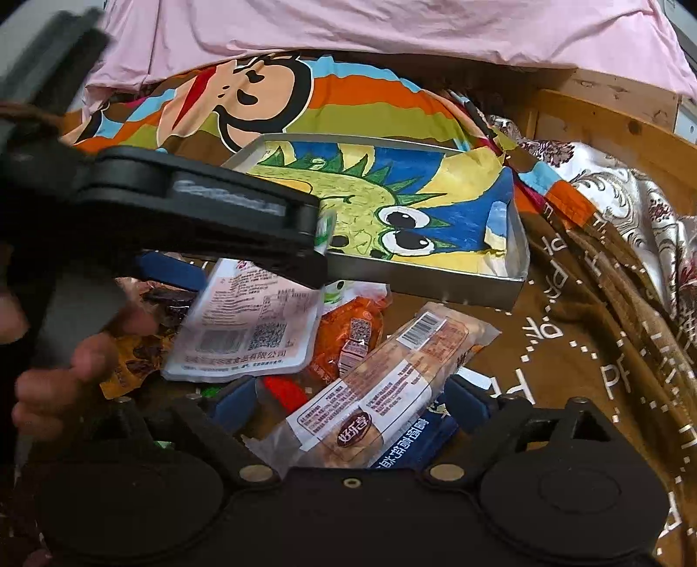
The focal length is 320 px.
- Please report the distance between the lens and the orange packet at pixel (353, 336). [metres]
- Depth: 0.195 m.
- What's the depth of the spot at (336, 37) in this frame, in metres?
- It's 0.502 m away.
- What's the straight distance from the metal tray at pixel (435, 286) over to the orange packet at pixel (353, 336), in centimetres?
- Somewhere around 8.2 cm.
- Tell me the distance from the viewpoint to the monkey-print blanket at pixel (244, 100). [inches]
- Somewhere near 18.4 in.
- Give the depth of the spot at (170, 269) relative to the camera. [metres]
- Close to 0.193 m.
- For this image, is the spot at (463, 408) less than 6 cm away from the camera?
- No.
